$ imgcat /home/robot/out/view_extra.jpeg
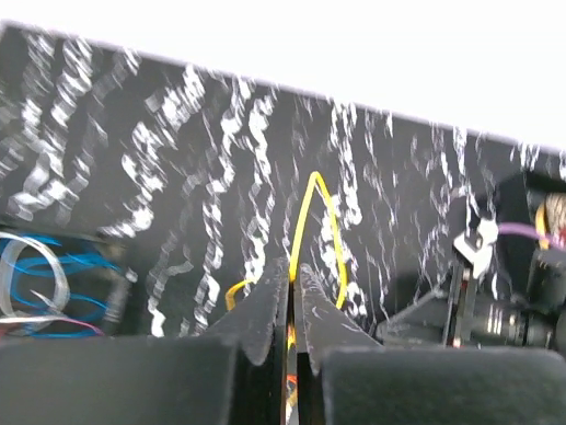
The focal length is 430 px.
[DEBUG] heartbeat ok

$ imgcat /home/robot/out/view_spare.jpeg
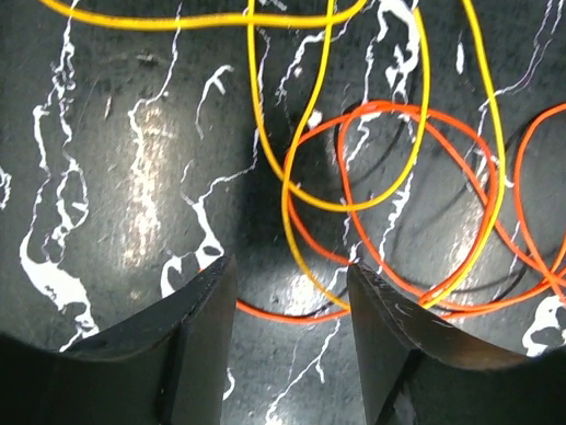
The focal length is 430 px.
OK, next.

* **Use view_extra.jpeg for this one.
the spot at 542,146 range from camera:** 766 millimetres
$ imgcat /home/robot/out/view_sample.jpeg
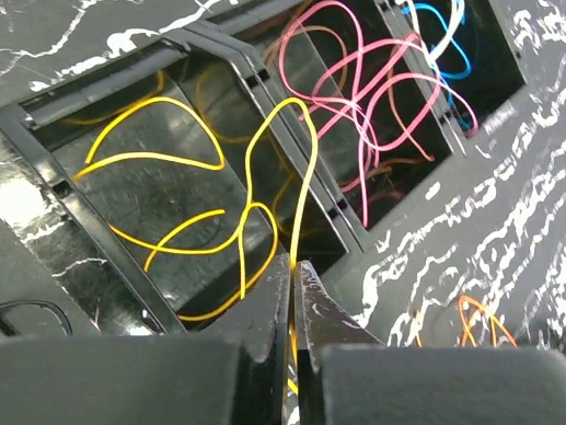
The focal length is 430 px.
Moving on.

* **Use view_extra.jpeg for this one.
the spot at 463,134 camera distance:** 727 millimetres
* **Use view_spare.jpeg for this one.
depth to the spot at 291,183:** 165 millimetres
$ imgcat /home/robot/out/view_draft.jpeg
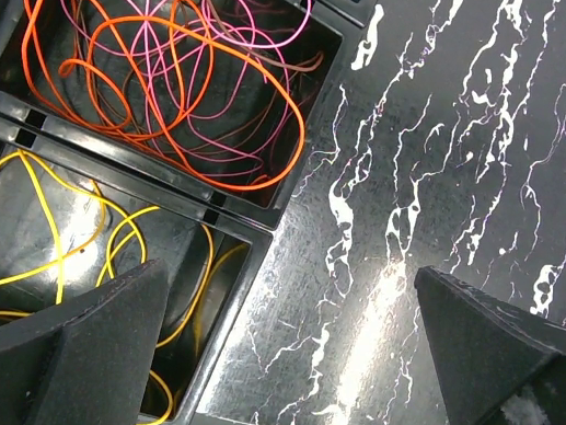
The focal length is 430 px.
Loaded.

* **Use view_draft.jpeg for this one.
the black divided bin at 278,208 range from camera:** 225 millimetres
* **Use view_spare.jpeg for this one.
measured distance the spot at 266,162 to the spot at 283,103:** 23 millimetres
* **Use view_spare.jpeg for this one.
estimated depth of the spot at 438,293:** 181 millimetres
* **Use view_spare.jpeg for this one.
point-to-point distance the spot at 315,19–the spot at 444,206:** 88 millimetres
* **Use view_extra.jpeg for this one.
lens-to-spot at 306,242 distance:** 574 millimetres
